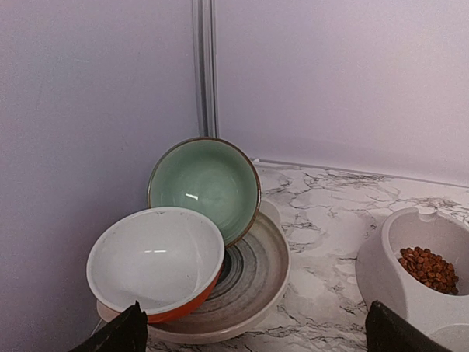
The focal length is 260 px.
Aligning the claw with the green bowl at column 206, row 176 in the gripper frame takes 54 mm left and 24 mm down.
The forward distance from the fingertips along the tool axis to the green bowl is 205 mm.
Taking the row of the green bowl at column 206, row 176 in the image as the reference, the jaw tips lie below it.
